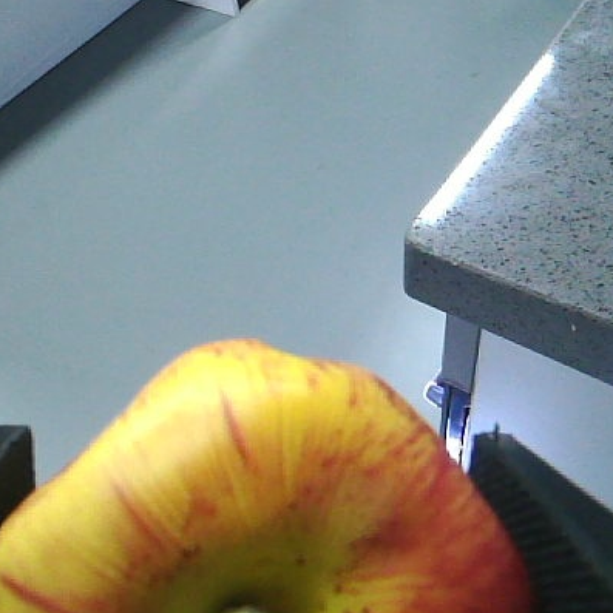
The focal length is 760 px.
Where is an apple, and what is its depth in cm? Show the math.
Pixel: (258, 527)
Endpoints: (13, 514), (493, 514)
Size in pixels = 493 - 13 = 480 px
True size ≈ 5.7 cm
Distance = focal length · true size / size in pixels = 760 · 5.7 / 480 = 9.0 cm
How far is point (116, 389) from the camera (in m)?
1.340
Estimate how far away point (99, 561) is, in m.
0.083
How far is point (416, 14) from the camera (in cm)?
194.3
